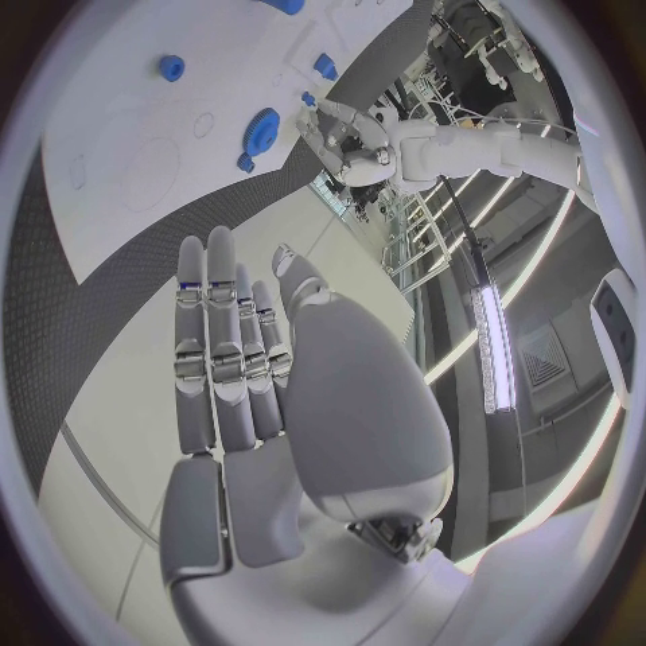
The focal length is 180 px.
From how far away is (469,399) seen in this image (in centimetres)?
153.1

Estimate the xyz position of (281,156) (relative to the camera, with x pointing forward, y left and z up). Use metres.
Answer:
(0.287, 0.065, 0.252)

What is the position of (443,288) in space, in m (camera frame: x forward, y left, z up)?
(2.407, -1.982, 0.419)

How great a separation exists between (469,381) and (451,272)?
1.457m

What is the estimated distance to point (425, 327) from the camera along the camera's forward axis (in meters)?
2.415

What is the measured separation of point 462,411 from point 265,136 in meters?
2.381

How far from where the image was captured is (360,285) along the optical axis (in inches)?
46.74

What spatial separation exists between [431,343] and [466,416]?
96.3 centimetres

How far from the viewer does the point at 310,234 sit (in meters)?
1.078

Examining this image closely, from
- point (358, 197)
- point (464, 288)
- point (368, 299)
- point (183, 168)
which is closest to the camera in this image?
point (183, 168)

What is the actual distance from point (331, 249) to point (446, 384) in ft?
6.325

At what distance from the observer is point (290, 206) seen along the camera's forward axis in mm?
1029

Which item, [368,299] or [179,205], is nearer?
[179,205]

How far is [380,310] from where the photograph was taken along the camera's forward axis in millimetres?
1235

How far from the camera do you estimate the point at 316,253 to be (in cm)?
109.7

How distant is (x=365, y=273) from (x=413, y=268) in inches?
79.14

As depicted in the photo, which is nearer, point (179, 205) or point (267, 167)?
point (179, 205)

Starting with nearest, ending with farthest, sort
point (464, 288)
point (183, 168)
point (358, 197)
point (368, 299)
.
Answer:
point (183, 168)
point (368, 299)
point (358, 197)
point (464, 288)

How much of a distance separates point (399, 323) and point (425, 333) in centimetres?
146.3

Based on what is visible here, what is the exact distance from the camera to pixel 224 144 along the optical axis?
151 millimetres

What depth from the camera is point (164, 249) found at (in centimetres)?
18.2

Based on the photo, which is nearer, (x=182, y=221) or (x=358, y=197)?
(x=182, y=221)

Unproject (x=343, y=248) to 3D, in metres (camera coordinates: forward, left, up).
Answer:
(1.144, -0.181, 0.387)
